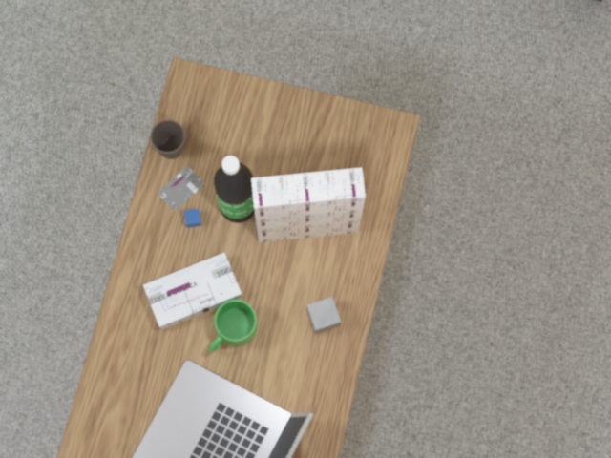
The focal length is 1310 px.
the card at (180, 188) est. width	0.05 m
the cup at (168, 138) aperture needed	0.08 m
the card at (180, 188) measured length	0.08 m
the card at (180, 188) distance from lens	2.69 m
